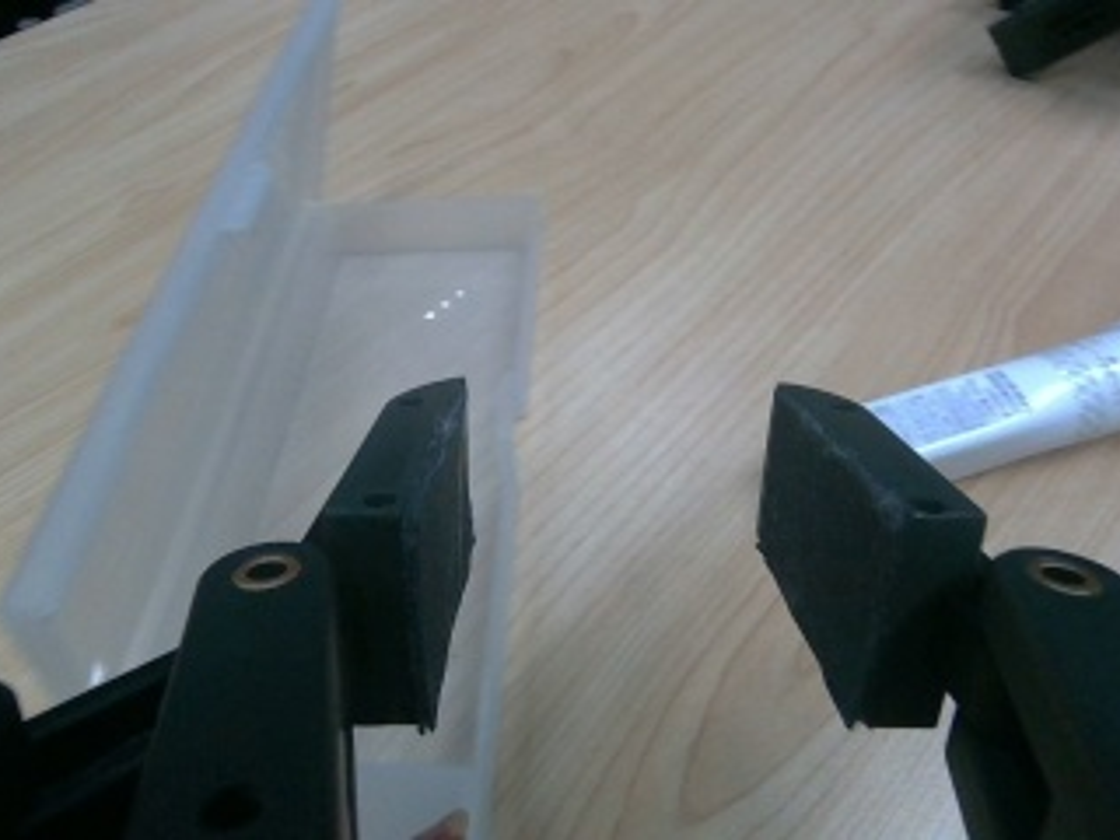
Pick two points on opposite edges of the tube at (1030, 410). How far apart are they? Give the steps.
True size ≈ 2.4 cm
Opposite edges: (1015, 360), (1044, 453)
Size in the image = sqrt((1044 - 1015)^2 + (453 - 360)^2) = 97 px
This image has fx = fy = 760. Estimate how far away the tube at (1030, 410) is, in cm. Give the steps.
Depth = focal length * true size / size in the image = 760 * 2.4 / 97 = 18.8 cm
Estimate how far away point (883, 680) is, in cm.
7.8
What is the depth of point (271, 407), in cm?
22.2
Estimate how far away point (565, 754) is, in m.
0.160
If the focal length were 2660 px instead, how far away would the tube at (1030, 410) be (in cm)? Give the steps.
Depth = focal length * true size / size in the image = 2660 * 2.4 / 97 = 65.8 cm
